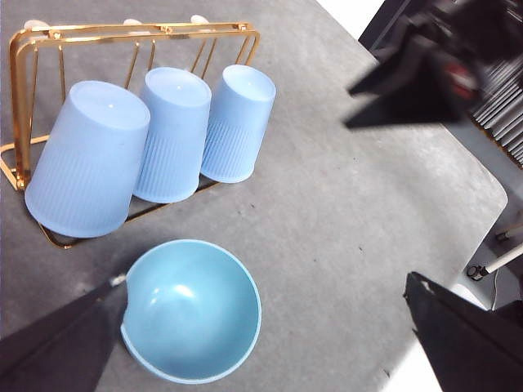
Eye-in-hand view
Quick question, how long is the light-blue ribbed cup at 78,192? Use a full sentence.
End to end, the light-blue ribbed cup at 78,192 spans about 12.6 cm.

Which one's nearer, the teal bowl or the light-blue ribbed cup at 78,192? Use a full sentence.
Between the teal bowl and the light-blue ribbed cup at 78,192, the one that comes first in depth is the light-blue ribbed cup.

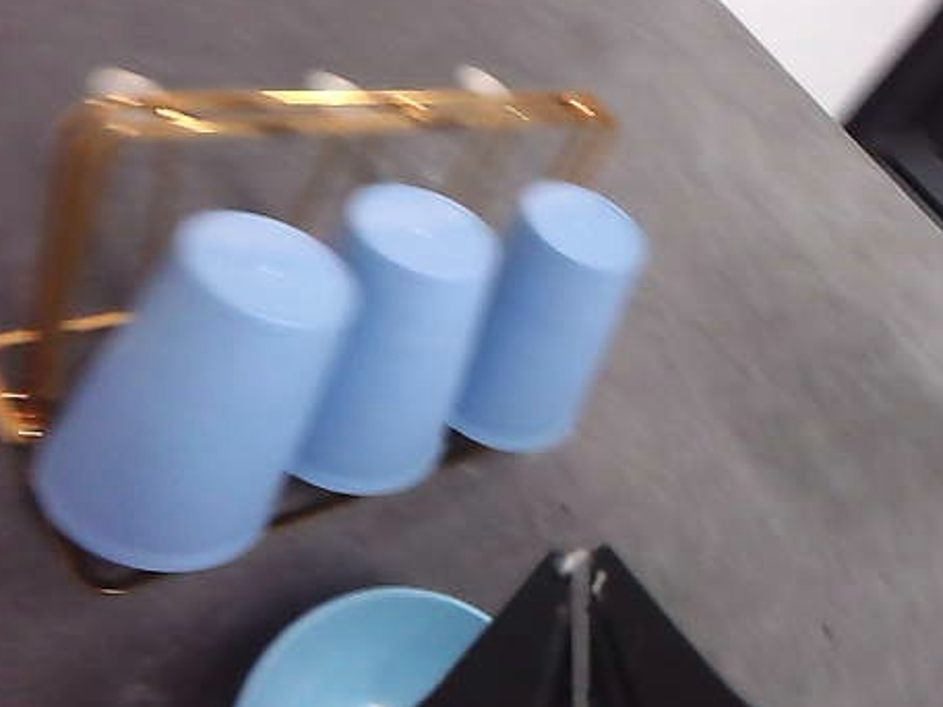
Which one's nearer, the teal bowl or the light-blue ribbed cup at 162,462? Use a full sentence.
Between the teal bowl and the light-blue ribbed cup at 162,462, the one that comes first in depth is the light-blue ribbed cup.

